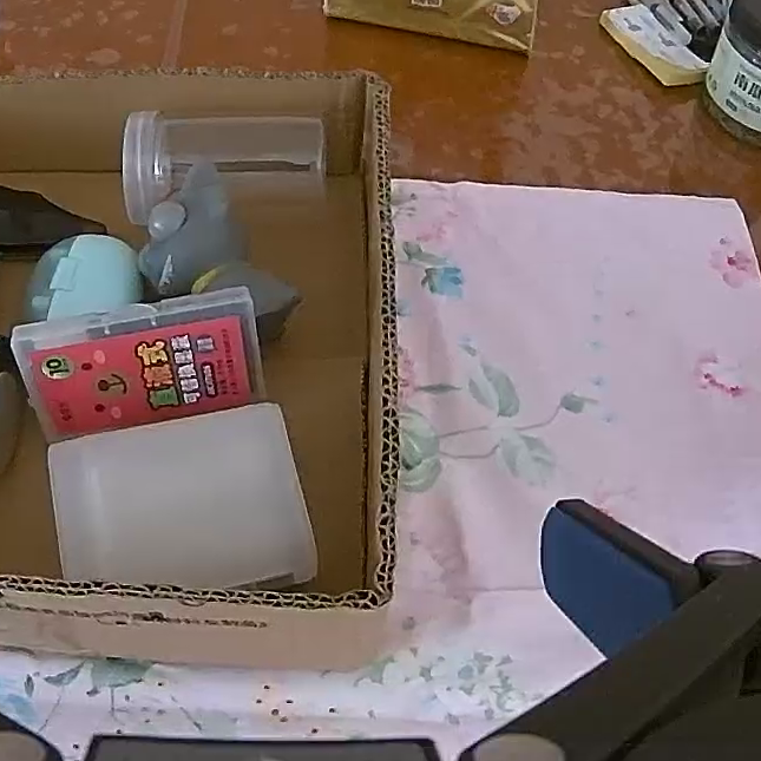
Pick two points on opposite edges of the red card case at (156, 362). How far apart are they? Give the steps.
Physical span ≈ 8.7 cm
Endpoints: (26, 386), (259, 344)
Apparent span = √((259 - 26)² + (386 - 344)²) = 237 px
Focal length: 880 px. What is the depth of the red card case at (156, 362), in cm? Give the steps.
Distance from the camera = focal length · physical span / apparent span = 880 · 8.7 / 237 = 32.3 cm
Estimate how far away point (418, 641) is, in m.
0.30
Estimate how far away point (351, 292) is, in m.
0.38
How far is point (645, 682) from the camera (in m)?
0.06
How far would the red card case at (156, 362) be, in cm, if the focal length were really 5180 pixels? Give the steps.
Distance from the camera = focal length · physical span / apparent span = 5180 · 8.7 / 237 = 190.2 cm
